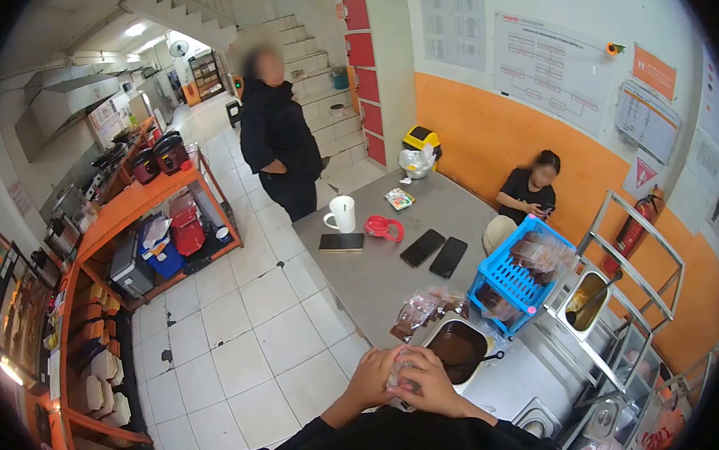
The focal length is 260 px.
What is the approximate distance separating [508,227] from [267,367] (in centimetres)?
149.1

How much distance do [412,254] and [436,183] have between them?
44.4 centimetres

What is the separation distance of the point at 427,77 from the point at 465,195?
4.605 ft

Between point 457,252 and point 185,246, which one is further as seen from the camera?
point 185,246

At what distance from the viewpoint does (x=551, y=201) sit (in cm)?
139.5

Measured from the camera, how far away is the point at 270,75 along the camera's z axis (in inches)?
40.42

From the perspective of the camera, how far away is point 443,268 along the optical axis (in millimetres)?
813

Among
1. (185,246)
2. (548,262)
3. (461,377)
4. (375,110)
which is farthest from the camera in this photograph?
(375,110)

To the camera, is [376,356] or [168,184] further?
[168,184]

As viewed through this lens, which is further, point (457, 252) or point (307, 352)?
point (307, 352)

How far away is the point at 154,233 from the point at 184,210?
0.348 meters

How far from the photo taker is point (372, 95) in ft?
6.617

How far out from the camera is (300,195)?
142.4cm

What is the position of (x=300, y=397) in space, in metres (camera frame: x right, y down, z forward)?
(-0.322, 0.967, 1.161)

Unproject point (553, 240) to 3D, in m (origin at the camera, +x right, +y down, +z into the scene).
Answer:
(0.595, 0.054, 0.609)

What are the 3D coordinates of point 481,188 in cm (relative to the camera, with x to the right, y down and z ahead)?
(103.1, -30.3, 195.4)

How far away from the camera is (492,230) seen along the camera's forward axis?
84.8 centimetres

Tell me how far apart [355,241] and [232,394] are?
1.246 meters

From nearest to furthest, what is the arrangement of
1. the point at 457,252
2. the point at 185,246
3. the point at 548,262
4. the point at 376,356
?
the point at 376,356, the point at 548,262, the point at 457,252, the point at 185,246

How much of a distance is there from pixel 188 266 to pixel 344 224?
1.673 meters

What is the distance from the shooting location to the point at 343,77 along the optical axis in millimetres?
2701

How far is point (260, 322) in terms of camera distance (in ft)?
4.984

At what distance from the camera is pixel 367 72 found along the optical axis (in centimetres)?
183.6
